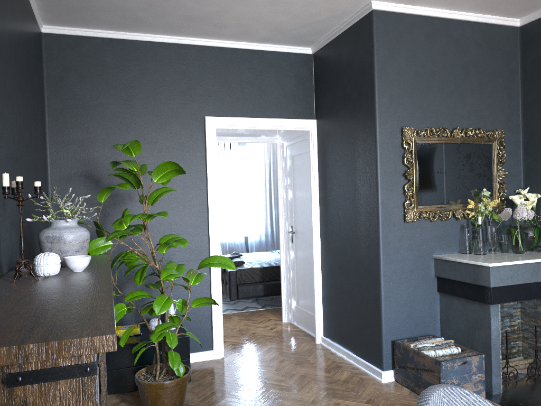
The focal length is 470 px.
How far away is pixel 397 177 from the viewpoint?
377cm

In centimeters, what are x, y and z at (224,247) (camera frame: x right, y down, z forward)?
(-90, 72, 908)

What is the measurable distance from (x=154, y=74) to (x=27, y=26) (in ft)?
4.00

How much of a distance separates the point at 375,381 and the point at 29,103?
10.8 ft

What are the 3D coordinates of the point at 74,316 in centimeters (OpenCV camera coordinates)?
(-52, 28, 125)

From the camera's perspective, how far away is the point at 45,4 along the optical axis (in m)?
3.52

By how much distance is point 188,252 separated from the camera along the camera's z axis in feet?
14.3

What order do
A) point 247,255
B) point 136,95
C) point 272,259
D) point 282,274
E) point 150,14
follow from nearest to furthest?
point 150,14
point 136,95
point 282,274
point 272,259
point 247,255

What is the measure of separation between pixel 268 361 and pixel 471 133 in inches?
106

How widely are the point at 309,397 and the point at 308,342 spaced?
137 centimetres

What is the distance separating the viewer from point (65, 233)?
2.29 metres

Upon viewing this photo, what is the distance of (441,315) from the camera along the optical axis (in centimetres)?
389

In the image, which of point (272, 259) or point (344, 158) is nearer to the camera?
point (344, 158)

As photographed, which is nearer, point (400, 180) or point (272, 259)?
point (400, 180)

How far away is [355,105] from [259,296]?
3.30 m

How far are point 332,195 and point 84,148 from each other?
89.5 inches

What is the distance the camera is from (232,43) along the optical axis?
14.7 ft

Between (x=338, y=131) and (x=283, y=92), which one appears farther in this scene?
(x=283, y=92)

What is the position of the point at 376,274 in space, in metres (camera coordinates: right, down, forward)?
(0.86, 0.51, 3.79)

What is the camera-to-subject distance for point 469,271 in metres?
3.51

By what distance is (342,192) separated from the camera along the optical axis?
4283 millimetres

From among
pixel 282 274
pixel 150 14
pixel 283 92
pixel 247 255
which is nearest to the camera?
pixel 150 14

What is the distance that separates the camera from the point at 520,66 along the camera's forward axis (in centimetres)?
419
